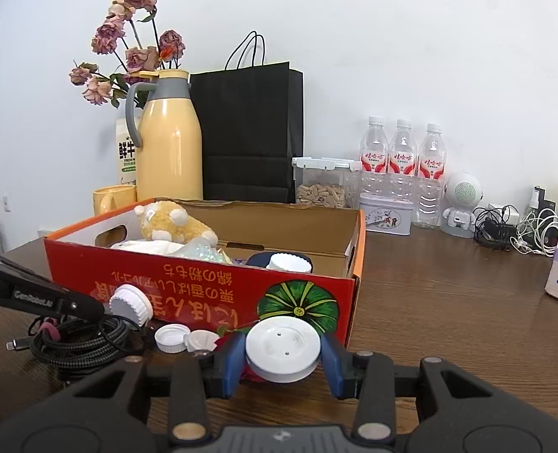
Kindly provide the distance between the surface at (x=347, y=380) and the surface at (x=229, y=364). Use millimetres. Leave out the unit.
40
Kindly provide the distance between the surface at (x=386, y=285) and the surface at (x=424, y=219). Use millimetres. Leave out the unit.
346
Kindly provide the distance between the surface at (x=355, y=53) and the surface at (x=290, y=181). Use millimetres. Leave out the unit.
342
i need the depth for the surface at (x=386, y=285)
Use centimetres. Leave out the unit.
36
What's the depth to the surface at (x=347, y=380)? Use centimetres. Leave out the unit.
9
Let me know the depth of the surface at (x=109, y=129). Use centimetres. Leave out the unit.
90
